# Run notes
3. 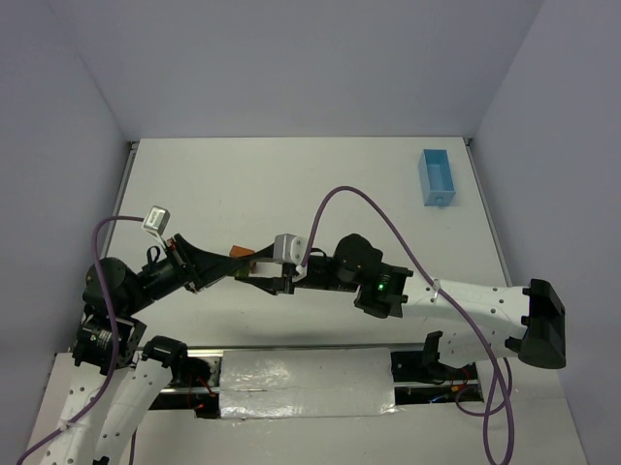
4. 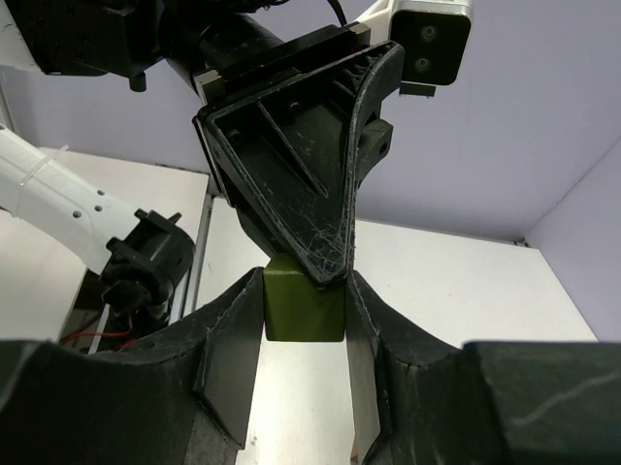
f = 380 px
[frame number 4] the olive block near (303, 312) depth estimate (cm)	14.0
